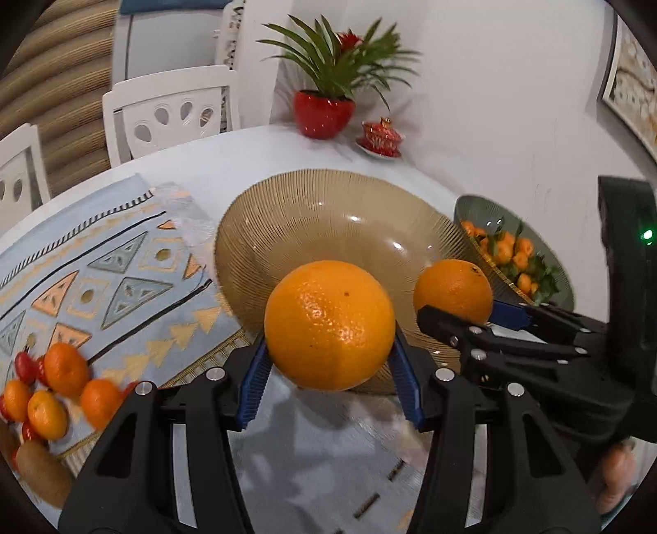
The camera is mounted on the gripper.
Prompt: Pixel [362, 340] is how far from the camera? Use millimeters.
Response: 85 millimeters

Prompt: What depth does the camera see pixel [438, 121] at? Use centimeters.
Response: 50.2 centimeters

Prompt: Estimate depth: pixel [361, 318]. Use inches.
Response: 3.4 inches

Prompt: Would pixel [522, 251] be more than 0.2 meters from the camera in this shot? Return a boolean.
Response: True

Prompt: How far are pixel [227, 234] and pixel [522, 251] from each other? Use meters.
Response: 0.473 meters

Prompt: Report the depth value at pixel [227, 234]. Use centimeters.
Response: 20.1 centimeters

